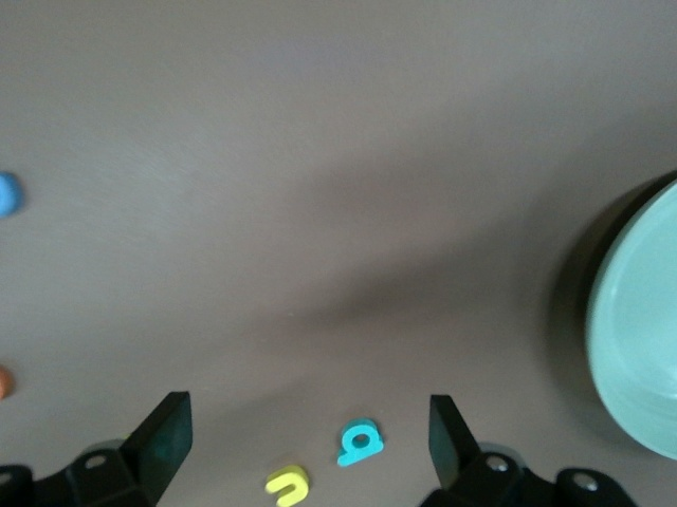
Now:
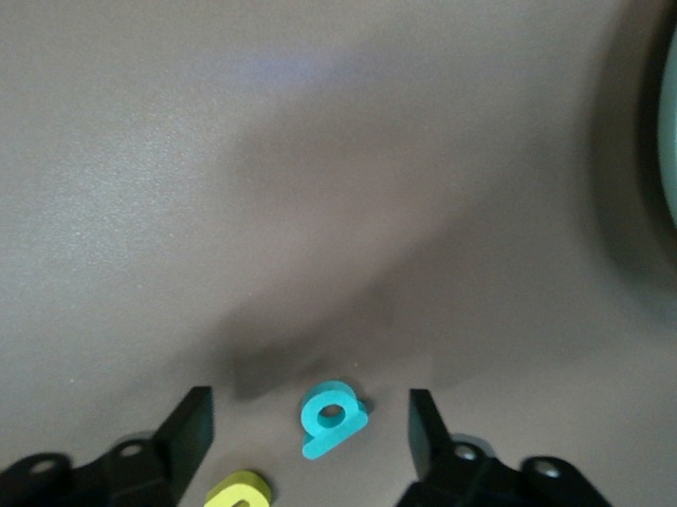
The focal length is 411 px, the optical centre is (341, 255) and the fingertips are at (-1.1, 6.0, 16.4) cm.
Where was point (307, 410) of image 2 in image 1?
[346, 435]
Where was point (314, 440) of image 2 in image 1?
[347, 454]
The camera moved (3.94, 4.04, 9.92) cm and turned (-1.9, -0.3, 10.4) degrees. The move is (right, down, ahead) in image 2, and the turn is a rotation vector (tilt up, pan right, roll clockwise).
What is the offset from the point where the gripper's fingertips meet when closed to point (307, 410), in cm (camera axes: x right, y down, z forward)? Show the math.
In image 1: (346, 435)
Lens distortion: small
With the camera's turn undone = (346, 435) rotated by (1.9, 0.3, -10.4) degrees = (379, 415)
Shift in x = 379 − 307 = 72 px
Pixels from centre = 379 − 341 = 38 px
Depth = (focal length × move right − pixels from centre × move ahead) ÷ shift = (411 × 3.94 − 38 × 9.92) ÷ 72 = (1619.34 − 376.96) ÷ 72 = 1242.38 ÷ 72 = 17.3 cm
Right of the camera = (x − centre x) × depth ÷ focal length = (307 − 341) × 17.3 ÷ 411 = -1.4 cm
Down from the camera = (y − centre y) × depth ÷ focal length = (410 − 255) × 17.3 ÷ 411 = 6.5 cm
Offset = (right, down, depth) − fingertips = (-1.4, 6.5, 17.3) − (-1.1, 6.0, 16.4) = (-0.3, 0.5, 0.9) cm
Would the fingertips close on that exact spot? maybe
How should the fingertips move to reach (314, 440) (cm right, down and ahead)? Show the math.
In image 1: (347, 454)
Lens distortion: small
With the camera's turn undone = (347, 454) rotated by (1.9, 0.3, -10.4) degrees = (383, 433)
Shift in x = 383 − 314 = 69 px
Pixels from centre = 383 − 341 = 42 px
Depth = (focal length × move right − pixels from centre × move ahead) ÷ shift = (411 × 3.94 − 42 × 9.92) ÷ 69 = (1619.34 − 416.64) ÷ 69 = 1202.7 ÷ 69 = 17.4 cm
Right of the camera = (x − centre x) × depth ÷ focal length = (314 − 341) × 17.4 ÷ 411 = -1.1 cm
Down from the camera = (y − centre y) × depth ÷ focal length = (440 − 255) × 17.4 ÷ 411 = 7.8 cm
Offset = (right, down, depth) − fingertips = (-1.1, 7.8, 17.4) − (-1.1, 6.0, 16.4) = (0.0, 1.8, 1.0) cm
Would the fingertips close on that exact spot? no
